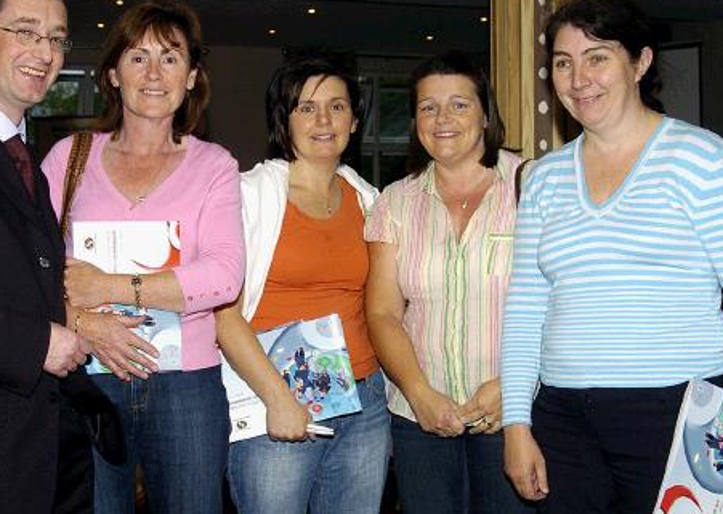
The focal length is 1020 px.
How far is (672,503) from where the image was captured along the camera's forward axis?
193 cm

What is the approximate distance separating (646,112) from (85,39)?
11.5 metres

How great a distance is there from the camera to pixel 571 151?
2147mm

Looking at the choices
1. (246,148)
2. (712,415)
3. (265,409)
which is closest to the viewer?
(712,415)

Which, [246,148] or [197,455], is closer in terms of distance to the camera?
[197,455]

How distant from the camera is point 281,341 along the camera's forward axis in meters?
2.35

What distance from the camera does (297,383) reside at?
2324 millimetres

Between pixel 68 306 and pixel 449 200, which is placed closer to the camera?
pixel 68 306

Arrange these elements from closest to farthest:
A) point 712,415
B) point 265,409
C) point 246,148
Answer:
point 712,415
point 265,409
point 246,148

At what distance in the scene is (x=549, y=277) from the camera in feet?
6.97

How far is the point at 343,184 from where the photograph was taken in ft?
8.52

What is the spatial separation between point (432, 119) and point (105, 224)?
2.67ft

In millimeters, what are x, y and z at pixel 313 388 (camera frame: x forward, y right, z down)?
(2321, -110, 301)

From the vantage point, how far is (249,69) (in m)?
13.7

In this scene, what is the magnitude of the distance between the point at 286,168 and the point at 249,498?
789 mm

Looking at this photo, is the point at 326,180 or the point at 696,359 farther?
the point at 326,180

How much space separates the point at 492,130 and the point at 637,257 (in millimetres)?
631

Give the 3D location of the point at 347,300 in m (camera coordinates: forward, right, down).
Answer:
(2.46, -0.04, 0.10)

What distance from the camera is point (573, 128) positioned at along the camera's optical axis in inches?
145

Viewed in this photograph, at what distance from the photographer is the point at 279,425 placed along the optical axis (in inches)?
90.3

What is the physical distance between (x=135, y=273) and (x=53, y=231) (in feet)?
0.75

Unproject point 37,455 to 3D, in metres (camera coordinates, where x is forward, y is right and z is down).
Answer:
(1.79, -0.58, 0.36)

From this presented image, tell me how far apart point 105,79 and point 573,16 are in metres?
1.03
